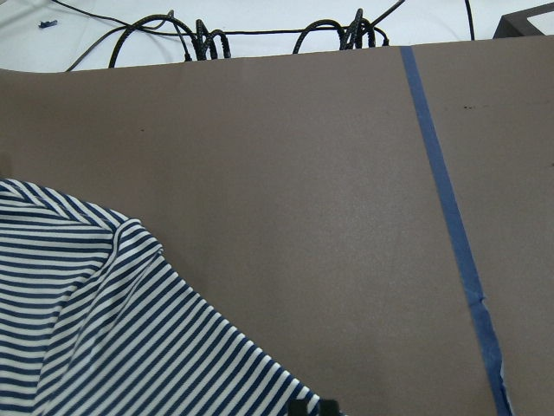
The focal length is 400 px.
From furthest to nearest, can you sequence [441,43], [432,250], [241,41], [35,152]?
[241,41]
[441,43]
[35,152]
[432,250]

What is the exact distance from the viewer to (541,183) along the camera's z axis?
0.262 metres

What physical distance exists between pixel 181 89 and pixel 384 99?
0.166 metres

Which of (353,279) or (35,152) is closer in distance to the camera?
(353,279)

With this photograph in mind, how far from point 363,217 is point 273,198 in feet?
0.199

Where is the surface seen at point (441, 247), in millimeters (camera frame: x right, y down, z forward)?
(99, 25, 243)

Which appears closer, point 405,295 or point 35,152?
point 405,295

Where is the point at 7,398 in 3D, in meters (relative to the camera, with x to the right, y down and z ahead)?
(-0.143, 0.101, 0.210)

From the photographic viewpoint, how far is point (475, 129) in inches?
11.42

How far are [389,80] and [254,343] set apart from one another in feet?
0.756

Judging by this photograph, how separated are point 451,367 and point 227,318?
123 millimetres

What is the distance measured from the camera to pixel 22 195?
0.914 ft

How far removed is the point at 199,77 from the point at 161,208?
131 millimetres

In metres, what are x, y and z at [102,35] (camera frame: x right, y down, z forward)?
(-0.249, -0.244, 0.568)

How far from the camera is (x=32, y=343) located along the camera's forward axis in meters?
0.225

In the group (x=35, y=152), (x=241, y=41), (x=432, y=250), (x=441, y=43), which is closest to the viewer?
(x=432, y=250)

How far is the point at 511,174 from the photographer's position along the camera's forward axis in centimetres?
26.7

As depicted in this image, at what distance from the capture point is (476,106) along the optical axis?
302 millimetres

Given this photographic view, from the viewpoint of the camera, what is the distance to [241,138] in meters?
0.302

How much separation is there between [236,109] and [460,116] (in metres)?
0.170

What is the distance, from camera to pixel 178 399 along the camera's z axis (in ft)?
0.681

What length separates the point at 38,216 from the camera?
0.888 feet

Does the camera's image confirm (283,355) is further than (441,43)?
No
